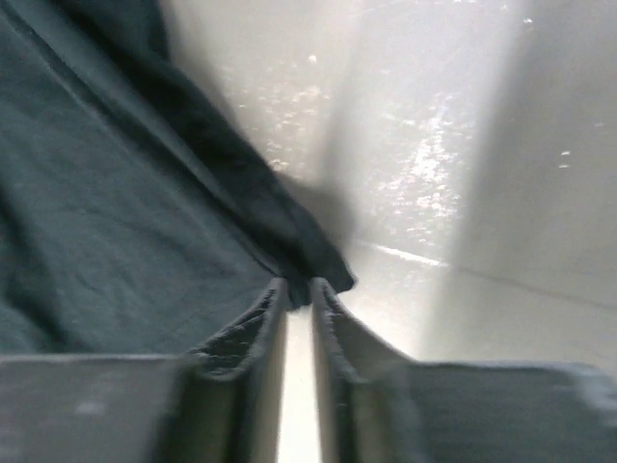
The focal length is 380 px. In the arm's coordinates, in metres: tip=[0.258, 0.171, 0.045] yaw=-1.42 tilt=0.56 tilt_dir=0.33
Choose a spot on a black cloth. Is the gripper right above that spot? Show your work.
Black cloth: pixel (147, 224)
Where the gripper would land: (303, 270)
Error right in the image ≈ -0.072 m
Error up in the image ≈ 0.016 m
Image right, in the arm's axes = (cos(yaw), sin(yaw)) = (cos(-1.42), sin(-1.42)) = (0.150, -0.989)
Image up, in the arm's axes = (-sin(yaw), cos(yaw)) = (0.989, 0.150)
Move = error right · image right + error up · image up = -0.072 · (0.150, -0.989) + 0.016 · (0.989, 0.150) = (0.005, 0.074) m
Target = tip + move = (0.258, 0.171) + (0.005, 0.074) = (0.263, 0.245) m
Distance to move = √(0.005² + 0.074²) = 0.074 m
Lined up (within 0.02 m)? 0.074 ≥ 0.02, so no
